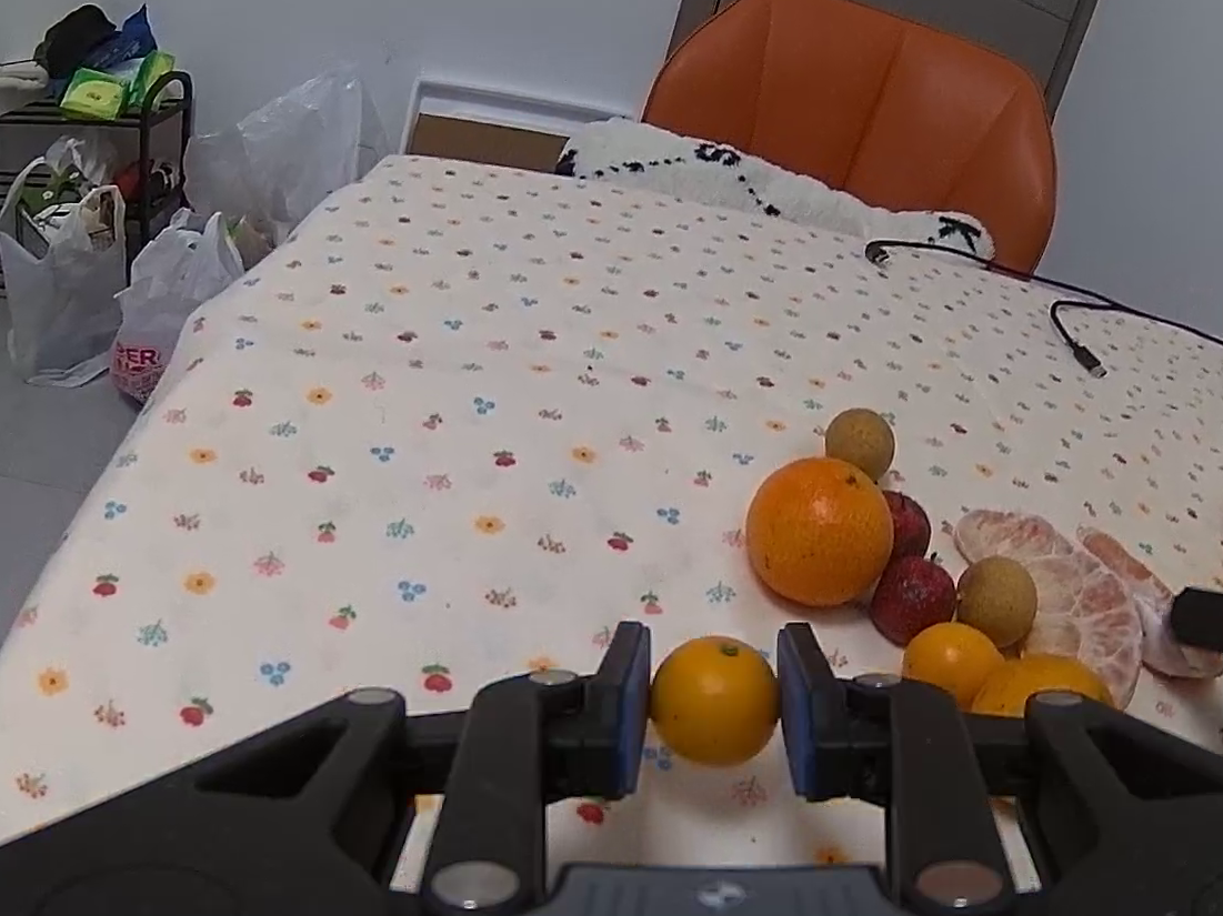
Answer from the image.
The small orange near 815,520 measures 40 millimetres across.
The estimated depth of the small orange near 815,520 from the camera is 217 millimetres.
